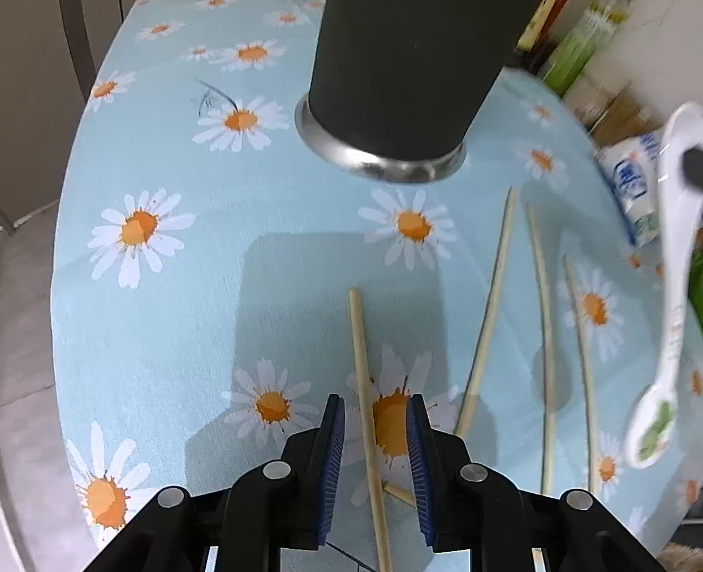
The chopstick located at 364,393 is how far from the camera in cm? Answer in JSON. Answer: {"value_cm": 14.2}
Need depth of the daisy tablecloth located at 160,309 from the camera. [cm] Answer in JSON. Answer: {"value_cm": 14.3}
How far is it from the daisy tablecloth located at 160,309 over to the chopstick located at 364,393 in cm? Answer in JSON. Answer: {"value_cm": 10.0}
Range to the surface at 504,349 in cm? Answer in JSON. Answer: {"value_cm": 16.3}
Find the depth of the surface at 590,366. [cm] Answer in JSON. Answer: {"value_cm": 16.8}
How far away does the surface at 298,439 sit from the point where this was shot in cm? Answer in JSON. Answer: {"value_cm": 9.6}
